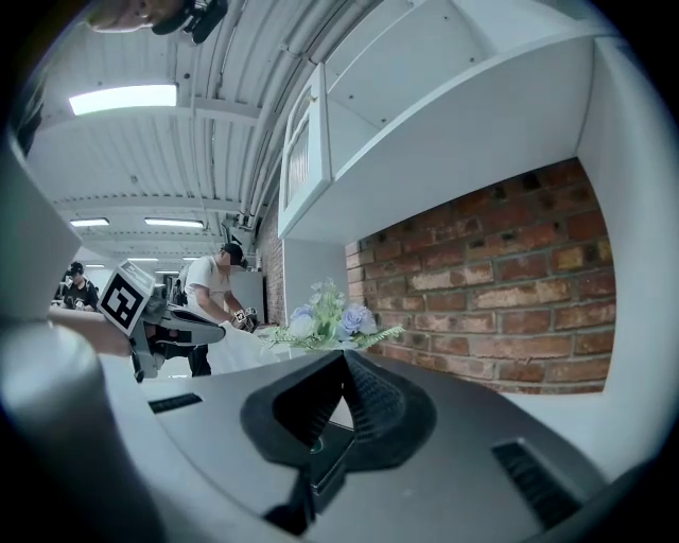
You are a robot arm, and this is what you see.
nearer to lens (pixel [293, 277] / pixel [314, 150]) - Pixel [314, 150]
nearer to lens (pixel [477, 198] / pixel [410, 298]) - Pixel [477, 198]
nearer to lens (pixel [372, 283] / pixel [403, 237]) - Pixel [403, 237]
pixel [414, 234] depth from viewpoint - 0.444 metres
